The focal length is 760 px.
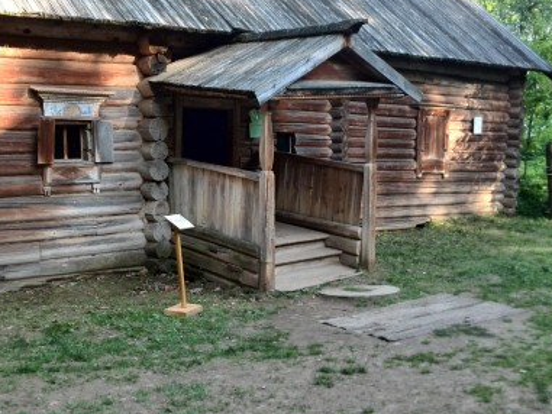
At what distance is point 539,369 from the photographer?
650 cm

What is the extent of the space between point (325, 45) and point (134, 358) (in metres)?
4.22

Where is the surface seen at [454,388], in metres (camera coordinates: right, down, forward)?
(1.36, 1.39, 6.06)

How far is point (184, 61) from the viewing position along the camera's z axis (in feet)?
33.1

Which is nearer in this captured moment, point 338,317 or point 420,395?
point 420,395

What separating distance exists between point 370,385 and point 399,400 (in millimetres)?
361

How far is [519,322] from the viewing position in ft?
26.5

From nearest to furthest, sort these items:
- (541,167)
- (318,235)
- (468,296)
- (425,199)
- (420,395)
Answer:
(420,395)
(468,296)
(318,235)
(425,199)
(541,167)

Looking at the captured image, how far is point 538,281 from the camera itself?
32.7ft

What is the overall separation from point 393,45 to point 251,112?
358cm

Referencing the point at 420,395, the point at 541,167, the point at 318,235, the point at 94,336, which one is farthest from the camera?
the point at 541,167

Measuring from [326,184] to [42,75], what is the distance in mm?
4257

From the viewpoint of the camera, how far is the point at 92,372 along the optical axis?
6.34 meters

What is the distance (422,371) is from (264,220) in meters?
3.02

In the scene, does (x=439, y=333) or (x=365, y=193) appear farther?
(x=365, y=193)

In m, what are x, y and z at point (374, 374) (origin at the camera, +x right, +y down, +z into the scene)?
(0.80, 1.37, 6.42)

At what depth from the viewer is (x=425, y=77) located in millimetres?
14464

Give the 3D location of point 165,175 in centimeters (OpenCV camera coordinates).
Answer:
(-149, -42, 1022)

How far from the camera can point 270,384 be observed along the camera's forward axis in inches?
242

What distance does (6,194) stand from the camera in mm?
9047

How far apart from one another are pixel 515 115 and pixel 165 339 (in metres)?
11.8

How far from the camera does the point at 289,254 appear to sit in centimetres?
1019

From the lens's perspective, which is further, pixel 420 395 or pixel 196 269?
pixel 196 269
